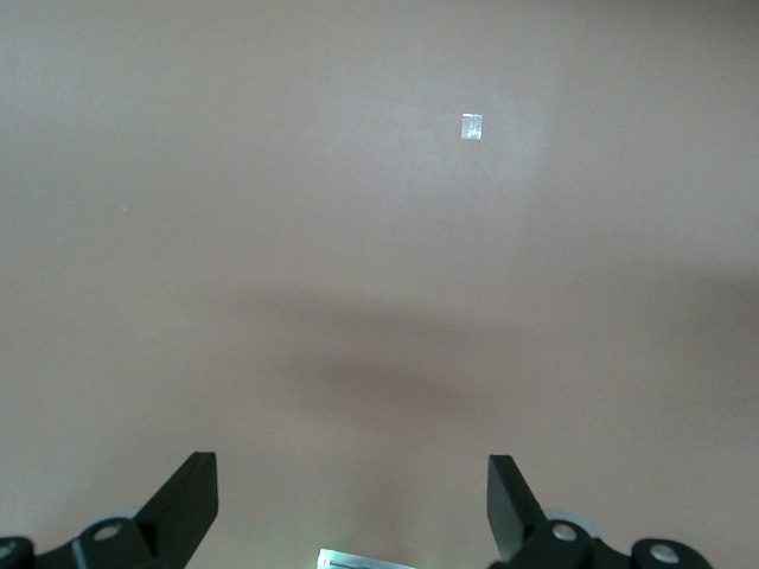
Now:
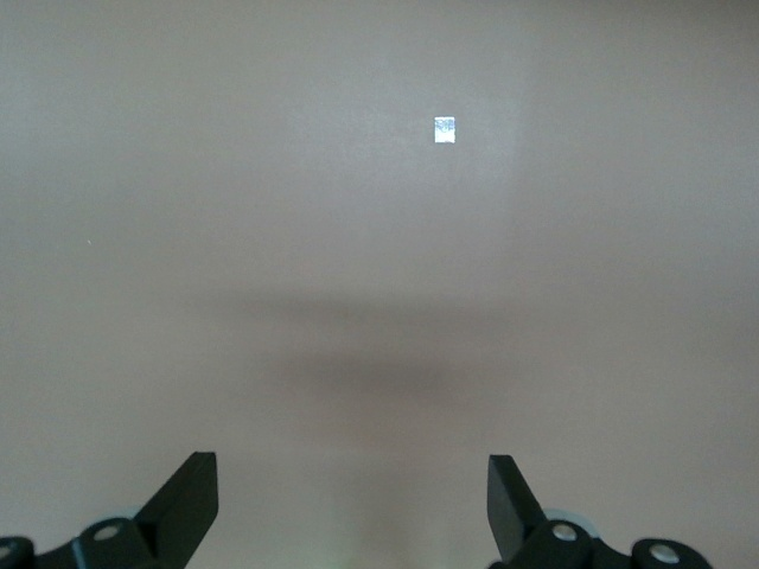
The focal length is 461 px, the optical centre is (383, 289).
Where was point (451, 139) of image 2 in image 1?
[477, 135]
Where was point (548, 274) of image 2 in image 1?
[562, 275]
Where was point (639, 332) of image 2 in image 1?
[649, 339]
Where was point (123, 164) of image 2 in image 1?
[162, 138]
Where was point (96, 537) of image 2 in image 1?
on the gripper
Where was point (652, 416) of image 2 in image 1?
[656, 424]
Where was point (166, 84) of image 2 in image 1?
[209, 65]
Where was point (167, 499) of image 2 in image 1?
on the gripper
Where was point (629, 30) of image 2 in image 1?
[660, 40]
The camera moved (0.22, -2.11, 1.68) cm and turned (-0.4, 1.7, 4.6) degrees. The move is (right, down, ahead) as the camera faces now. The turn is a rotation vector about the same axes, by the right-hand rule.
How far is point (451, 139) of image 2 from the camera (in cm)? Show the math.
Same point in image 1: (477, 135)
Lens distortion: small
Without the rotation = (477, 135) rotated by (0.4, -1.7, -4.6) degrees = (450, 126)
Disparity in y = 126 - 139 = -13 px
Pixels from centre = 126 - 289 = -163 px
Depth = (focal length * move down - pixels from centre * move ahead) / disparity = (461 * (-2.11) - (-163) * 1.68) / (-13) = (-972.71 - (-273.84)) / (-13) = -698.87 / (-13) = 53.8 cm
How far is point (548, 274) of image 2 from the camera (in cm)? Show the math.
Same point in image 1: (562, 275)
Lens distortion: small
Without the rotation = (562, 275) rotated by (0.4, -1.7, -4.6) degrees = (545, 258)
Disparity in y = 258 - 274 = -16 px
Pixels from centre = 258 - 289 = -31 px
Depth = (focal length * move down - pixels from centre * move ahead) / disparity = (461 * (-2.11) - (-31) * 1.68) / (-16) = (-972.71 - (-52.08)) / (-16) = -920.63 / (-16) = 57.5 cm
